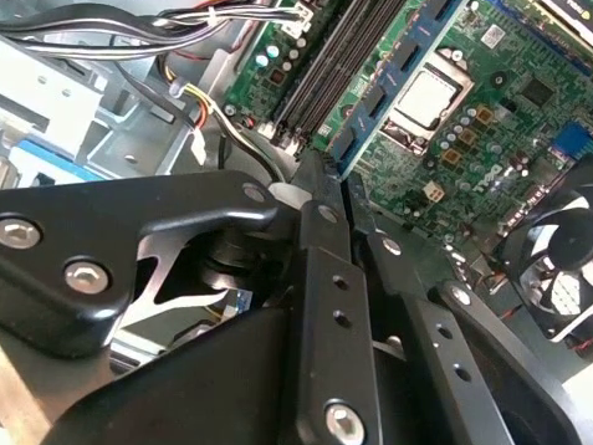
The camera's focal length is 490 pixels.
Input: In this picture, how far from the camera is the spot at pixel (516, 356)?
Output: 10.6 centimeters
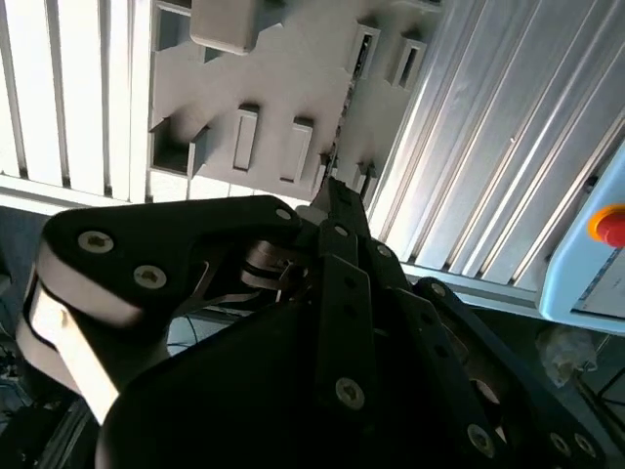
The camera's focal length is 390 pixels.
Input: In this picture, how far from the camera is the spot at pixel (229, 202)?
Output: 11.0 centimeters
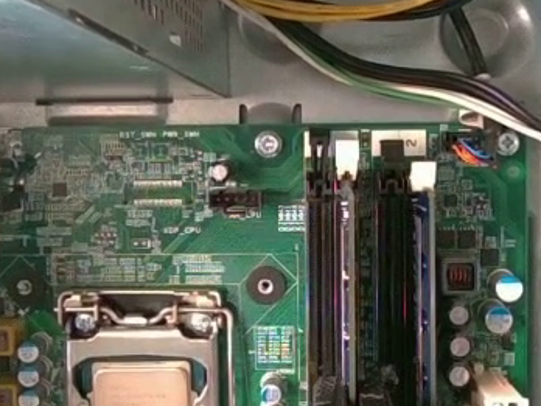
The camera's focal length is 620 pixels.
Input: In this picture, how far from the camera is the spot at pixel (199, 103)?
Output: 19.5 centimeters
